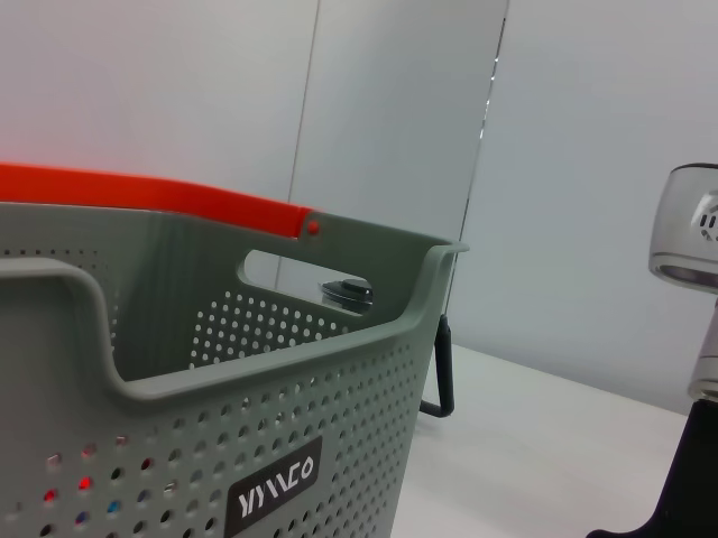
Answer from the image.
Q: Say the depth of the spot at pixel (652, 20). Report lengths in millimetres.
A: about 850 mm
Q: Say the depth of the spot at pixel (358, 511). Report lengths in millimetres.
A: about 341 mm
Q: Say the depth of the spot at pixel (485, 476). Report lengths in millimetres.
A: about 553 mm
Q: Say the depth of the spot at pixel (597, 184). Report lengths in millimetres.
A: about 896 mm
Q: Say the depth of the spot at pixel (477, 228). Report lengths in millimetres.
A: about 973 mm
